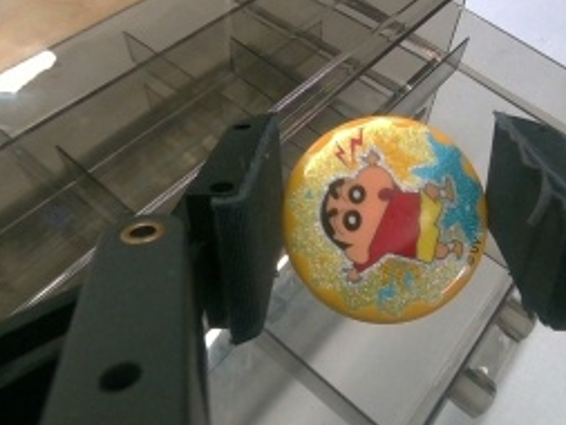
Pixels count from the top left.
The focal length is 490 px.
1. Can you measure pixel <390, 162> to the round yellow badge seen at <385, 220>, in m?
0.011 metres.
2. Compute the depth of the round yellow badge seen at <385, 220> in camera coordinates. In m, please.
0.092 metres.
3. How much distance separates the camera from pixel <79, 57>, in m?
0.240 metres.
